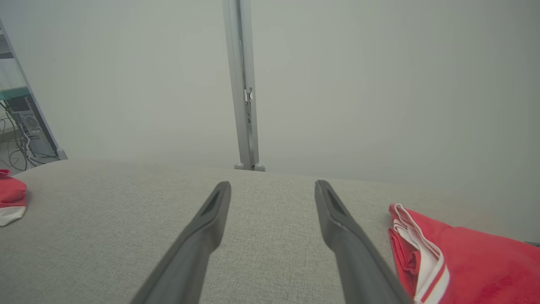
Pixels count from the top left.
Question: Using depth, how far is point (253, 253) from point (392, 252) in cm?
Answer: 16.0 centimetres

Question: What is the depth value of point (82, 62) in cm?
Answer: 70.4 centimetres

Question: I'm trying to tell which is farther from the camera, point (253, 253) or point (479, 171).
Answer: point (479, 171)

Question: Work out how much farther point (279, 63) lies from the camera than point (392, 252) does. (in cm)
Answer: 33.2 centimetres

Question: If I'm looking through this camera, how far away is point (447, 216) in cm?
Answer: 29.9 centimetres

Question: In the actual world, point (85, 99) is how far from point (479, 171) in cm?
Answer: 133.1 centimetres

